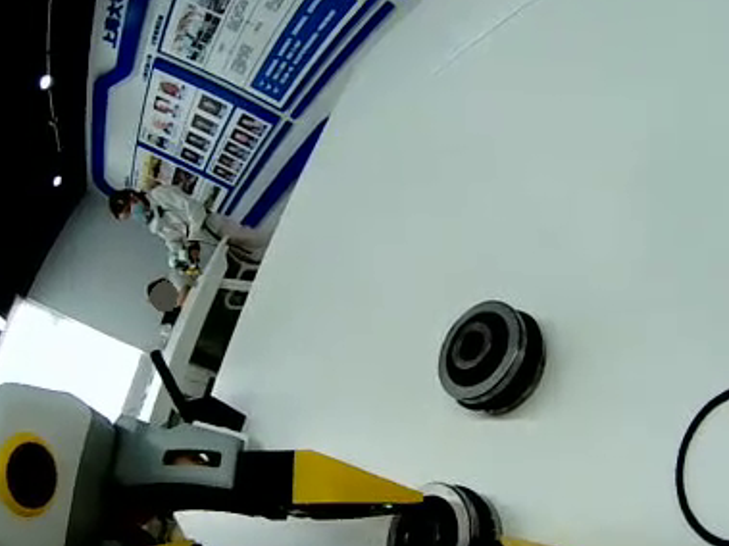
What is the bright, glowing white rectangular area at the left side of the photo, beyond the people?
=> Apparently a window or bright opening
distance from point x=454, y=179 to the wheel at x=445, y=537 in inches? Answer in JSON.
=> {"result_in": 8.9}
Point x=243, y=145 is how far from the camera in inches? Answer in JSON.
=> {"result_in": 119.1}
How much more remote from the camera is point x=356, y=177 than point x=50, y=400 in inches? Answer in JSON.
=> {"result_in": 14.7}
Give me the range from the camera to the wheel at x=445, y=537. In inches, please. Answer in JSON.
=> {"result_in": 4.3}
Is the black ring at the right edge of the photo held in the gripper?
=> No, it is not.
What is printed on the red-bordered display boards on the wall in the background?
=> The display boards on the wall have blue borders, not red, and they show photographs and text.
